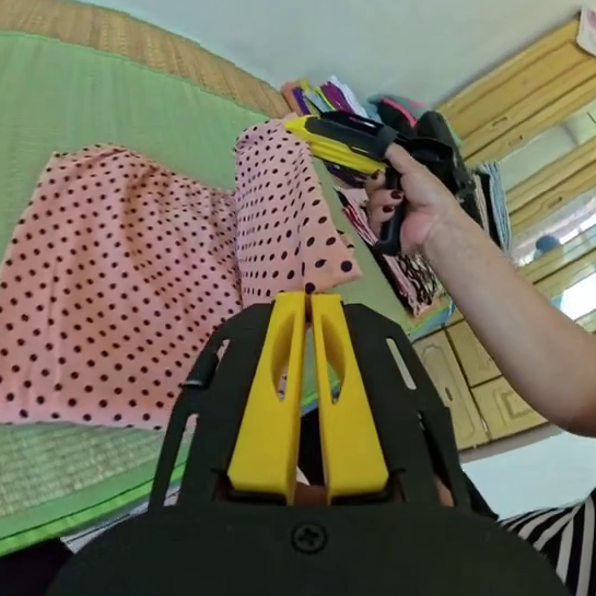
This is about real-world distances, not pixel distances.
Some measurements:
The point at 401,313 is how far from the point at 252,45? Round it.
131 cm.
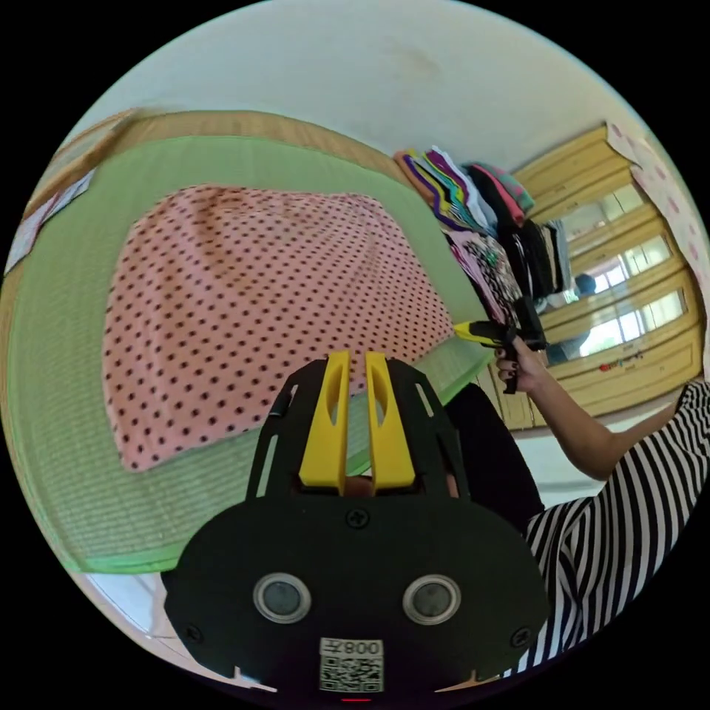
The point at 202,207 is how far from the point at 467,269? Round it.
102 cm.
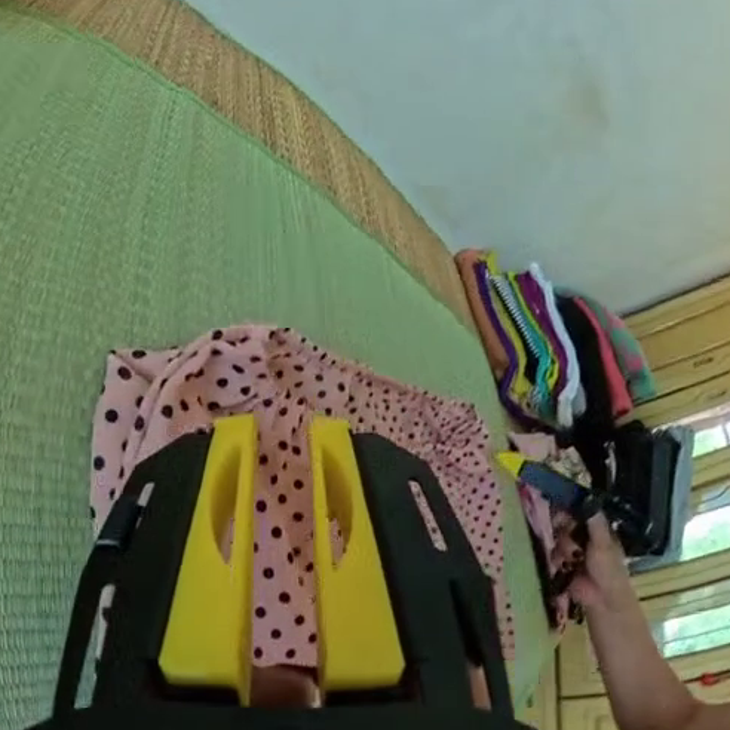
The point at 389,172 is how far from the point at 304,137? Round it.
45 cm.
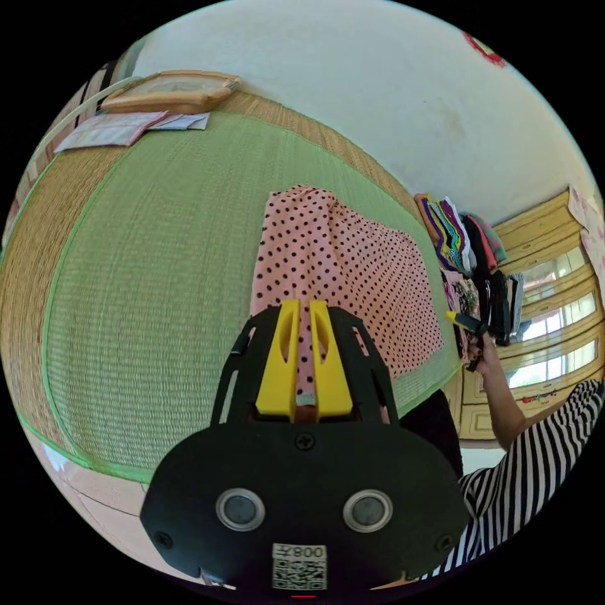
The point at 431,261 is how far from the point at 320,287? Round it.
96 cm.
